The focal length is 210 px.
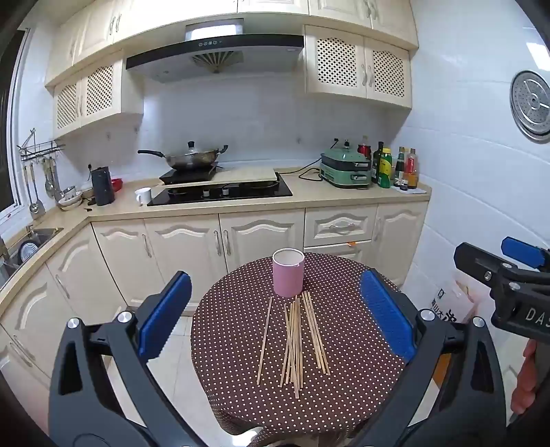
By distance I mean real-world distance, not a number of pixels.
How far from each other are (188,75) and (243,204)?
3.277ft

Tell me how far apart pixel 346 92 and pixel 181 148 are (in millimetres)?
1136

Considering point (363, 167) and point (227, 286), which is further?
point (363, 167)

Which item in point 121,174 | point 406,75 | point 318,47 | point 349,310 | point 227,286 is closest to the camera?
point 349,310

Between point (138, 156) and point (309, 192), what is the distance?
1.261 m

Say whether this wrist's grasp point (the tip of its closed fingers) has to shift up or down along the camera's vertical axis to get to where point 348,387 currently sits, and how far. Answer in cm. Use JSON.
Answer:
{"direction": "down", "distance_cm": 29.4}

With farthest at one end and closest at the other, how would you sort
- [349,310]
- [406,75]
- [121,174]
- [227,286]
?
[121,174]
[406,75]
[227,286]
[349,310]

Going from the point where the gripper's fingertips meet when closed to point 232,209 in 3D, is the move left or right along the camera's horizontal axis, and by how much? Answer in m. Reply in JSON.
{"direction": "left", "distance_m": 0.196}

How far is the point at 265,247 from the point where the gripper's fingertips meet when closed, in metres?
0.933

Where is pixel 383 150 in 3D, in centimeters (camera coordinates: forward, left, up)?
(112.0, -64.2, 37.1)

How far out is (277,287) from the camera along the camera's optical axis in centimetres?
53.9

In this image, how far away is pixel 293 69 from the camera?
1156 mm

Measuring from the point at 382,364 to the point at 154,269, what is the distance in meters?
1.156

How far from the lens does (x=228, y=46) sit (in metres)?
0.725

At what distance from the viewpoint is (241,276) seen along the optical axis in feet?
2.015

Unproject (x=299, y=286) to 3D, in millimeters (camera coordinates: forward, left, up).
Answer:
(535, -61, -196)

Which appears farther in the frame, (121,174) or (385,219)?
(121,174)

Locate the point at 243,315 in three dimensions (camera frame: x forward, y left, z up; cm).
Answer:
(47.6, 8.1, -25.2)

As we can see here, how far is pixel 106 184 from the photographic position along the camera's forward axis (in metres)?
0.976

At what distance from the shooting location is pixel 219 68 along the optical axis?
99.0 cm

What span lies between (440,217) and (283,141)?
3.745 feet

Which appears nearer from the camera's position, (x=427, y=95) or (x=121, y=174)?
(x=427, y=95)

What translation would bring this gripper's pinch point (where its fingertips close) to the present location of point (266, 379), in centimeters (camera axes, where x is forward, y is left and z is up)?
(18.2, 1.8, -28.4)

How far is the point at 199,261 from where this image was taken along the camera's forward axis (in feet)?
3.418

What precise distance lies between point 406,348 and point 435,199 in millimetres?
1323

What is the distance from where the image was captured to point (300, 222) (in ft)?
3.351

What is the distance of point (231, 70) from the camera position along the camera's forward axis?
3.850ft
